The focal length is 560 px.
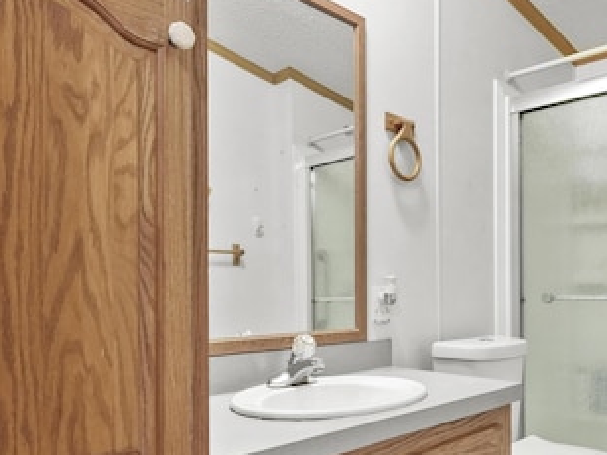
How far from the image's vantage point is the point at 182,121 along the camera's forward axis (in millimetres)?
899

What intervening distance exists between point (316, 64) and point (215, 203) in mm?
571

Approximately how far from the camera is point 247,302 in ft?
5.15

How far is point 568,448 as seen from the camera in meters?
1.85

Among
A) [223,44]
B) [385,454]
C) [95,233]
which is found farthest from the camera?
[223,44]

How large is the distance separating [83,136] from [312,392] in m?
0.89

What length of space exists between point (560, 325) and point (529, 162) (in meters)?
0.75

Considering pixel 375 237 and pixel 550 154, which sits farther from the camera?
pixel 550 154

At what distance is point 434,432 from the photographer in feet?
4.08

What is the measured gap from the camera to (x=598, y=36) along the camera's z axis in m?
2.59

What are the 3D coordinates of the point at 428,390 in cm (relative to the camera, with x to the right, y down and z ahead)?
(33, 42, 138)

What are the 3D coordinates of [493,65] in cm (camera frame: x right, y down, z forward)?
(83, -70, 239)

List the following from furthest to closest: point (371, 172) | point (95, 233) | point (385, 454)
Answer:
point (371, 172)
point (385, 454)
point (95, 233)

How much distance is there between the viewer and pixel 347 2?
6.18ft

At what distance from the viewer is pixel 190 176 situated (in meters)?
0.90

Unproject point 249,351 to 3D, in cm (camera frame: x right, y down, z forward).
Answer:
(-14, 34, 154)

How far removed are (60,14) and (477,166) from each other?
5.94ft

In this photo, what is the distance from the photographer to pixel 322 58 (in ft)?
5.91

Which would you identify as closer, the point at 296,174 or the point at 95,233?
the point at 95,233

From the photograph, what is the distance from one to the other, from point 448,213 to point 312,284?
0.72m

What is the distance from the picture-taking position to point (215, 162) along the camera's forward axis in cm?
154

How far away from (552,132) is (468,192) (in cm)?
51

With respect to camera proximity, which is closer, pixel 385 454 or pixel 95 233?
pixel 95 233
